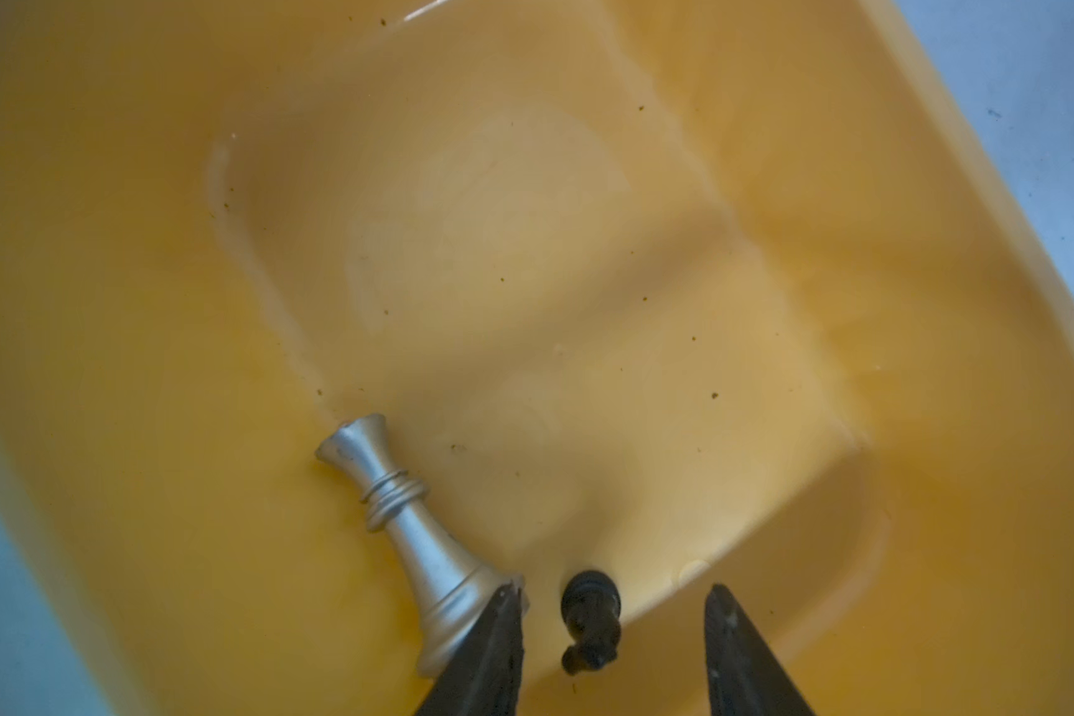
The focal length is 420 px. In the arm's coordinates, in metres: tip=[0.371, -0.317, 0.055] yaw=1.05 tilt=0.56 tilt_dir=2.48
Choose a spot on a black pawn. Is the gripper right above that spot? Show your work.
Black pawn: pixel (590, 622)
Spot straight below the gripper: (590, 557)
Offset right in the image ~ -0.002 m
Offset up in the image ~ -0.011 m
Image right, in the arm's axes = (cos(yaw), sin(yaw)) = (cos(1.05), sin(1.05)) = (0.498, 0.867)
Image up, in the arm's axes = (-sin(yaw), cos(yaw)) = (-0.867, 0.498)
Move = offset right * image right + offset up * image up = -0.002 * (0.498, 0.867) + (-0.011) * (-0.867, 0.498) = (0.009, -0.007) m
New position = tip + move = (0.371, -0.317) + (0.009, -0.007) = (0.380, -0.324) m
Length of the move = sqrt(0.009**2 + (-0.007)**2) = 0.011 m
Lined up (within 0.02 m)? 0.011 < 0.02, so yes
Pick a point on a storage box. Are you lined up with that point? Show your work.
Storage box: pixel (694, 185)
Spot straight below the gripper: (590, 557)
Offset right in the image ~ 0.032 m
Offset up in the image ~ 0.105 m
Image right, in the arm's axes = (cos(yaw), sin(yaw)) = (cos(1.05), sin(1.05)) = (0.498, 0.867)
Image up, in the arm's axes = (-sin(yaw), cos(yaw)) = (-0.867, 0.498)
Move = offset right * image right + offset up * image up = 0.032 * (0.498, 0.867) + 0.105 * (-0.867, 0.498) = (-0.075, 0.080) m
New position = tip + move = (0.371, -0.317) + (-0.075, 0.080) = (0.296, -0.237) m
Length of the move = sqrt((-0.075)**2 + 0.080**2) = 0.110 m
Lined up (within 0.02 m)? 0.110 >= 0.02, so no
